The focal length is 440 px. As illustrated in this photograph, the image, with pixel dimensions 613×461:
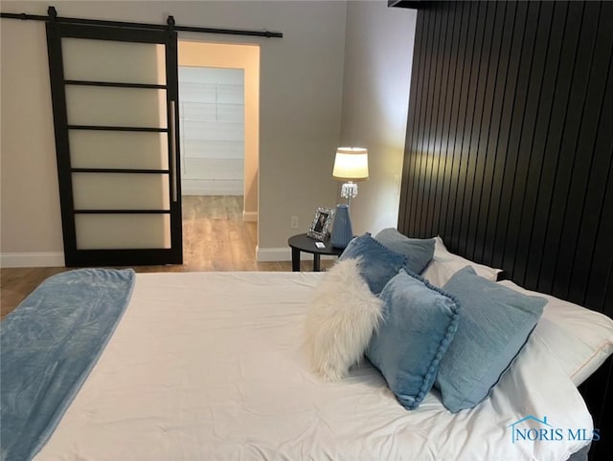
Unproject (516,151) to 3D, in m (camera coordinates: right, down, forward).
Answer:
(0.84, -0.31, 1.77)

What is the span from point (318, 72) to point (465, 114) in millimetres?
2415

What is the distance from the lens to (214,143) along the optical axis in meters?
7.97

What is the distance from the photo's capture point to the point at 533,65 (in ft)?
5.50

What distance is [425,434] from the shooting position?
122 cm

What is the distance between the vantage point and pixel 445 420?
4.21 ft

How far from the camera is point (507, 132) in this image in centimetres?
183

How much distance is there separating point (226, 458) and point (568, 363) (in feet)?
3.32

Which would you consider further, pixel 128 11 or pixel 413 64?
pixel 128 11

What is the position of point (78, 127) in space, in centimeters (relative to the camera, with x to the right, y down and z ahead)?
(-202, -91, 392)

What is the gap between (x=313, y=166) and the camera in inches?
176

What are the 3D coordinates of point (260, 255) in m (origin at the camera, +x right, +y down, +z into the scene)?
(-0.48, 0.26, 4.57)

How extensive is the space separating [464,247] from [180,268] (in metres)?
2.93

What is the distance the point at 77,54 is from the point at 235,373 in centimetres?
352

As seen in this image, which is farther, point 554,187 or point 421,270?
point 421,270

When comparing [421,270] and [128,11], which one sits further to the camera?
[128,11]

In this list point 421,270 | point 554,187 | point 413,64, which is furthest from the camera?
point 413,64

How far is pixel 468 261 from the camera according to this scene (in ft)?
6.53

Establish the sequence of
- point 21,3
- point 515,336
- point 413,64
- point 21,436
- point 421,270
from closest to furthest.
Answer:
point 21,436, point 515,336, point 421,270, point 413,64, point 21,3

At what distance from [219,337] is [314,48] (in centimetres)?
331

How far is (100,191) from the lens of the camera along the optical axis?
4.12 meters

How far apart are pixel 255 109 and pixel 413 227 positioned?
12.4 ft

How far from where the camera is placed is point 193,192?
8.14 m
